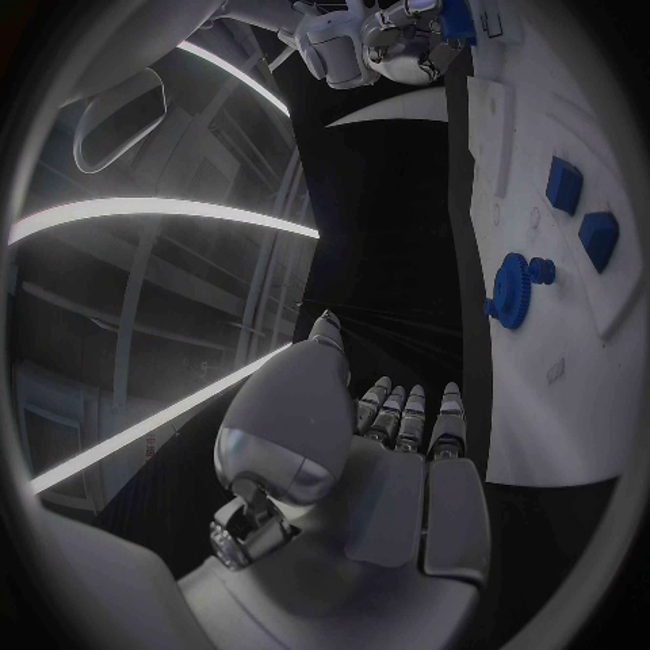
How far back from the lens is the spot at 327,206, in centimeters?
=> 162.1 centimeters
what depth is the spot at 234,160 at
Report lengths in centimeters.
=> 200.2 centimeters
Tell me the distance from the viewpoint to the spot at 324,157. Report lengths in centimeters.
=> 129.4 centimeters
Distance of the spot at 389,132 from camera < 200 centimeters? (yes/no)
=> yes
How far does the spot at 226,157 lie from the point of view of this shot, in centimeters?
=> 189.3 centimeters
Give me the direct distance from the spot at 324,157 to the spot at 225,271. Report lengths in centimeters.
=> 180.2 centimeters
